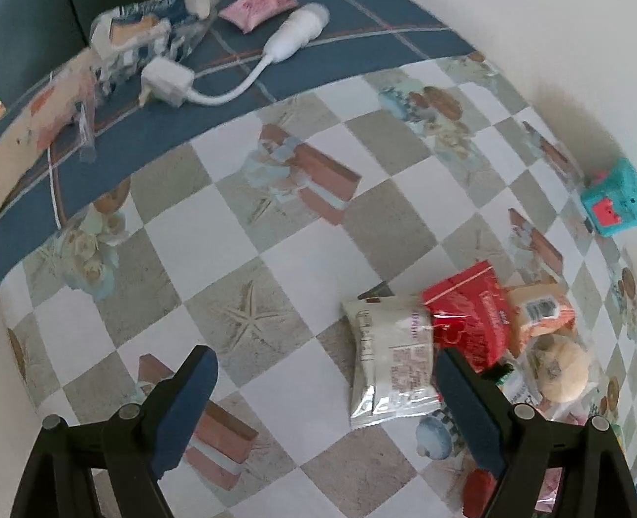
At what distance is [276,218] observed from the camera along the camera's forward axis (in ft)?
0.703

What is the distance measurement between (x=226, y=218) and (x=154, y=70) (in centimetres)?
15.3

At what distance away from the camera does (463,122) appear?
283 mm

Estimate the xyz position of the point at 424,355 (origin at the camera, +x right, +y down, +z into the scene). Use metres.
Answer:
(0.070, 0.064, 0.184)

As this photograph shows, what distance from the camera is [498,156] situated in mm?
278

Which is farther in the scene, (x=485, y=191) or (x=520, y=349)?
(x=485, y=191)

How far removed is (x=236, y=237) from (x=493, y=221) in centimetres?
22.6

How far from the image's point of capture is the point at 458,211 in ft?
0.801

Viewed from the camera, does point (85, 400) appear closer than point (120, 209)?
Yes

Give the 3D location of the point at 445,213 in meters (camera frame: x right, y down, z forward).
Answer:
(0.108, -0.039, 0.241)

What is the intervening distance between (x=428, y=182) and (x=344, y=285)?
0.122m

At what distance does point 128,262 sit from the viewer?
0.186 m

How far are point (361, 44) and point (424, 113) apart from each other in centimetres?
12.6

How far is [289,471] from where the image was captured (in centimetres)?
16.4

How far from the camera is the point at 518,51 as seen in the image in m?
0.303

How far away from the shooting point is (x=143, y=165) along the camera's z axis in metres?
0.209

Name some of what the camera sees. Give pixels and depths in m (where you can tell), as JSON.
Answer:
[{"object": "teal cube", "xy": [614, 198]}, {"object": "red packet", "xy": [471, 318], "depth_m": 0.169}, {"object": "pink sachet", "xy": [259, 8]}, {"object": "orange packet", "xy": [540, 311], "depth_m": 0.180}, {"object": "blue-white packet", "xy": [143, 27]}, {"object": "white packet", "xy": [392, 363], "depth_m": 0.179}]

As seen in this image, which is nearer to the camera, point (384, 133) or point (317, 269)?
point (317, 269)
